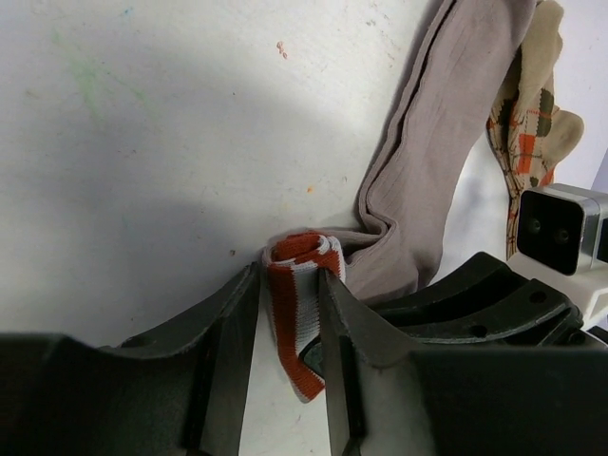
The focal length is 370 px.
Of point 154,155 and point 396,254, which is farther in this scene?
point 396,254

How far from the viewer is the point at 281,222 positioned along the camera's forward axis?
156mm

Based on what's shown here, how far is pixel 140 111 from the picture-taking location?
106 mm

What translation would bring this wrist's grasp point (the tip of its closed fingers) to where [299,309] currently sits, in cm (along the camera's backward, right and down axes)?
(-0.1, 0.5, 1.4)

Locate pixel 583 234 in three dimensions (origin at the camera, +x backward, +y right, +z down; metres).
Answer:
(-0.183, 0.140, 0.002)

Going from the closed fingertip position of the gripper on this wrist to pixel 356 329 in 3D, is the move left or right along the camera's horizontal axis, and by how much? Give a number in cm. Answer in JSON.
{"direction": "right", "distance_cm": 1.8}

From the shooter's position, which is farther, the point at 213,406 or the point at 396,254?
the point at 396,254

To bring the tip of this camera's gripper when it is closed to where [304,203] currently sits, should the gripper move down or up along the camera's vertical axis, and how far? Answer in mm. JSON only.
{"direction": "up", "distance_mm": 29}

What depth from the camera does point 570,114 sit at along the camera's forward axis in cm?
31.7

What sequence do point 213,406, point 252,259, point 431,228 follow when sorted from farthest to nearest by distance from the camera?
point 431,228, point 252,259, point 213,406

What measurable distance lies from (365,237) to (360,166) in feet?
0.11

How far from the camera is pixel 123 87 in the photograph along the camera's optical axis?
101 millimetres

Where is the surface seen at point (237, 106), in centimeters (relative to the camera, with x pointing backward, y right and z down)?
(-12.6, -2.2, -4.2)

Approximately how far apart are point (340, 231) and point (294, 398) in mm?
97

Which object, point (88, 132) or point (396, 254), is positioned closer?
point (88, 132)

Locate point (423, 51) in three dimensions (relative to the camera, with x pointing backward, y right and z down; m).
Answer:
(-0.180, 0.059, -0.087)

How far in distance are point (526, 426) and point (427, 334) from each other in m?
0.15

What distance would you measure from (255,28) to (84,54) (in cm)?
5.3

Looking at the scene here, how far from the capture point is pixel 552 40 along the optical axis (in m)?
0.21

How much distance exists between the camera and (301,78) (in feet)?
0.46

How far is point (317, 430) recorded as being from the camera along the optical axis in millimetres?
229

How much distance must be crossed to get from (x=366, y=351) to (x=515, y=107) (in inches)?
8.99

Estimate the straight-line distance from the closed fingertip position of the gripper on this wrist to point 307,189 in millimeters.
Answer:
37

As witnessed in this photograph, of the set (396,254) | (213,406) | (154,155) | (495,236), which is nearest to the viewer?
(213,406)

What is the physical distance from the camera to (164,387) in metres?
0.06

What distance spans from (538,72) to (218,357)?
0.776 ft

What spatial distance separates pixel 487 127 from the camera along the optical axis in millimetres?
257
